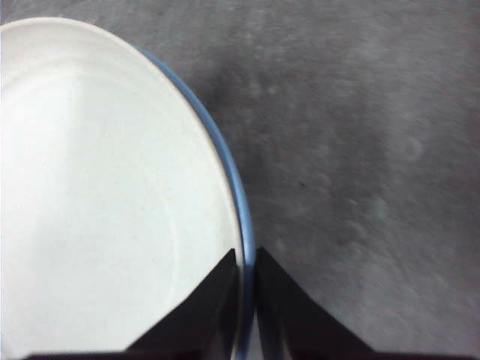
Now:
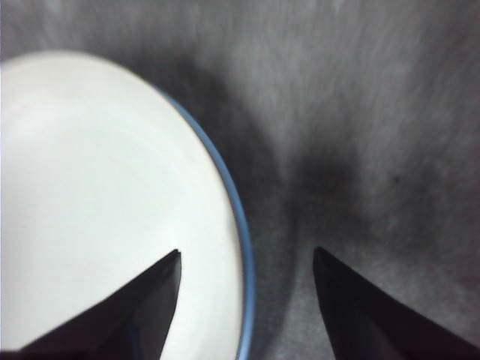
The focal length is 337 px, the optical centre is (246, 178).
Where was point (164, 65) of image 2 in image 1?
hidden
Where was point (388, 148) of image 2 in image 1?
[298, 170]
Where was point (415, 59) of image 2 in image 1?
[313, 121]
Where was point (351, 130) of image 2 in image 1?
[279, 159]
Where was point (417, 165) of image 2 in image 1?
[313, 178]
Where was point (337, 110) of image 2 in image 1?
[272, 149]
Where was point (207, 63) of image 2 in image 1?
hidden
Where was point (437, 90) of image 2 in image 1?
[324, 137]
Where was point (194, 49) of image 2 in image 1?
hidden
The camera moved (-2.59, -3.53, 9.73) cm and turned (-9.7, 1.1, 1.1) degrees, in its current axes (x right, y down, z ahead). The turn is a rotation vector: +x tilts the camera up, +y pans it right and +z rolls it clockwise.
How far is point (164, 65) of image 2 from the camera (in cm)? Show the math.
In image 1: hidden, so can't triangulate
Depth by eye ~ 18.8 cm
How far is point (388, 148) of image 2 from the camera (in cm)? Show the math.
In image 1: (298, 170)
Lens distortion: small
With the camera's turn undone = (298, 170) rotated by (9.7, -1.1, -1.1) degrees = (292, 111)
Disparity in x = 292 - 388 = -96 px
Pixels from centre = 292 - 246 = 46 px
Depth = (focal length * move right - pixels from centre * move ahead) / disparity = (337 * (-2.59) - 46 * 9.73) / (-96) = (-872.83 - 447.58) / (-96) = -1320.41 / (-96) = 13.8 cm
